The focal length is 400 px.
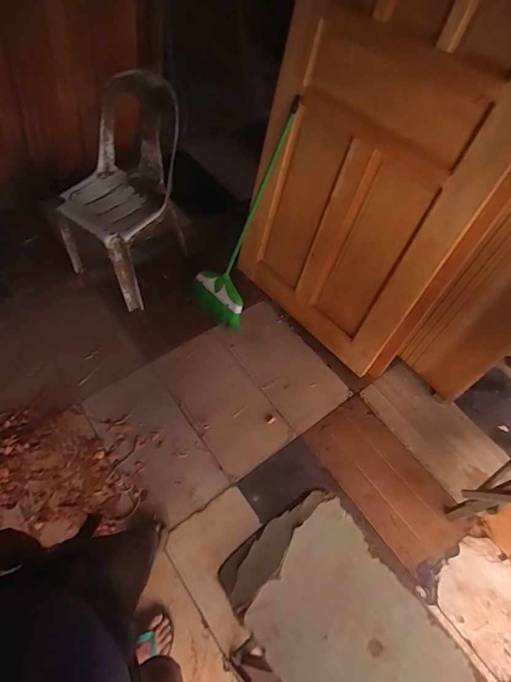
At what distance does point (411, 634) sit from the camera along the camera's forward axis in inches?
19.55

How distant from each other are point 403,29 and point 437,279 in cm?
68.9

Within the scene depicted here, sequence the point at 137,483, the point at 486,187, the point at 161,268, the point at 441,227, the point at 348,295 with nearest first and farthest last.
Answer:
the point at 486,187 < the point at 441,227 < the point at 137,483 < the point at 348,295 < the point at 161,268

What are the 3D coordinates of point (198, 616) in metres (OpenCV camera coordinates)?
(-0.170, 0.824, 1.203)

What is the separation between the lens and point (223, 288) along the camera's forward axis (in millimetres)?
1717

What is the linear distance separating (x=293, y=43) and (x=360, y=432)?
133.6 centimetres

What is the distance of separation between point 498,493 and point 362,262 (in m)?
0.86

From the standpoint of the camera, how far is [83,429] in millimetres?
1455

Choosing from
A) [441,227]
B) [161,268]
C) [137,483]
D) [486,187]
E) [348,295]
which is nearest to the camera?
[486,187]

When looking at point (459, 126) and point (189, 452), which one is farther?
point (189, 452)

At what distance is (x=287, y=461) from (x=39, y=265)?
1356 millimetres

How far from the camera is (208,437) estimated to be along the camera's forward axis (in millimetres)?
1510

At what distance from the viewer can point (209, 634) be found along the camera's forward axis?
3.891 ft

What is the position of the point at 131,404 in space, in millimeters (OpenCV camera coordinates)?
(-471, 241, 1523)

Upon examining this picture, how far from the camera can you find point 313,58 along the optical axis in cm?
124.4

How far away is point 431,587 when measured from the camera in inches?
51.50

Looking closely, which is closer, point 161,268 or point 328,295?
point 328,295

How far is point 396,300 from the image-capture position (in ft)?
4.53

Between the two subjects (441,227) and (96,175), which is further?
(96,175)

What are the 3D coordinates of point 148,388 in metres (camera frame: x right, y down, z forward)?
(-0.416, 0.183, 1.563)

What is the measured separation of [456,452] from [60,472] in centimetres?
144.6

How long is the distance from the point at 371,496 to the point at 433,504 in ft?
0.71

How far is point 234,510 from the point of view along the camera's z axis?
1.39 m
